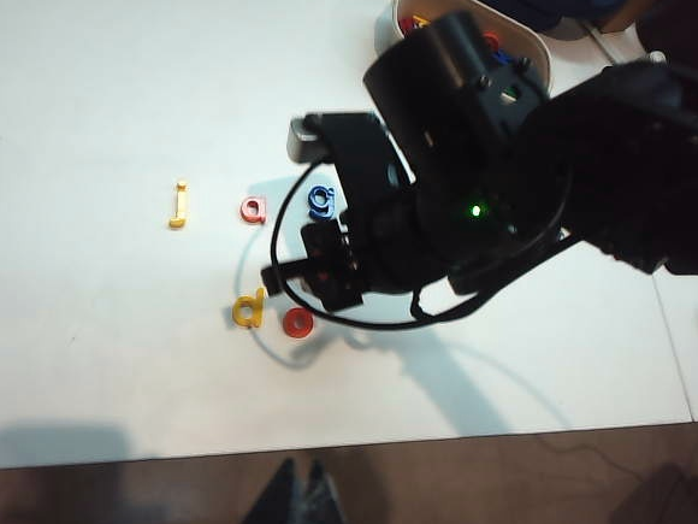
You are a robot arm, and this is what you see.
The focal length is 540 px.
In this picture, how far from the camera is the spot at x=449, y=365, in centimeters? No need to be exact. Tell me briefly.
48 cm or so.
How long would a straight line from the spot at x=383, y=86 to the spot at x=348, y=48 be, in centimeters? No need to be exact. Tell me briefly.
~35 cm
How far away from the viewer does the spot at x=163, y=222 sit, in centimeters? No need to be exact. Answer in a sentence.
It's 44 cm away.
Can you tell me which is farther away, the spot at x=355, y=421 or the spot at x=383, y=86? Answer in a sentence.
It would be the spot at x=355, y=421.
